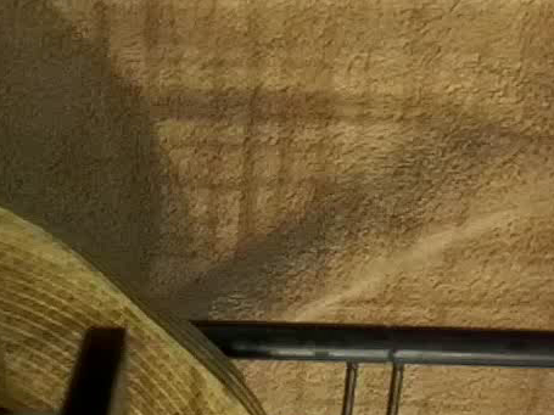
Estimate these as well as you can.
| depth reading for pixel (244, 150) | 43.9 centimeters |
| pixel (56, 289)-pixel (6, 153) closer to camera | pixel (56, 289) |
| lens-to-pixel (43, 282) distance | 30.1 centimeters |
| distance between pixel (513, 28) and pixel (43, 282) | 24.6 centimeters |
| front-most of pixel (126, 166), pixel (503, 362) | pixel (503, 362) |
| 3D dist pixel (503, 362) to pixel (126, 166) | 20.5 centimeters |
